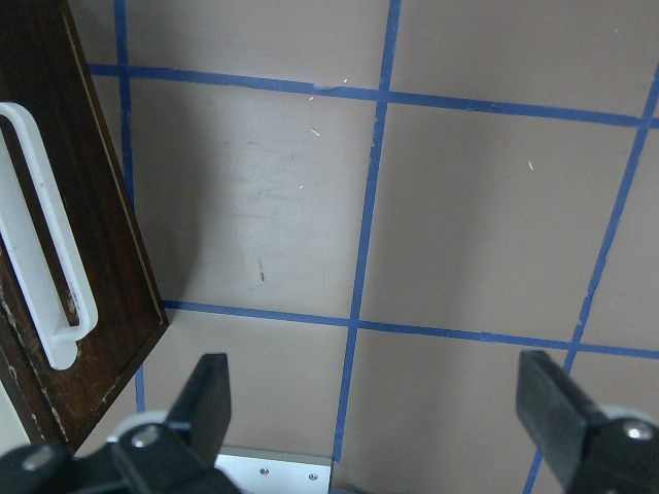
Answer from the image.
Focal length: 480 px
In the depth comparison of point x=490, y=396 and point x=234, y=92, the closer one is point x=234, y=92.
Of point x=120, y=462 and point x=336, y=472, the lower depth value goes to point x=120, y=462.
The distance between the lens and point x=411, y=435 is 56.7 centimetres.
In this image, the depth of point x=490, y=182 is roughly 45.8 centimetres.
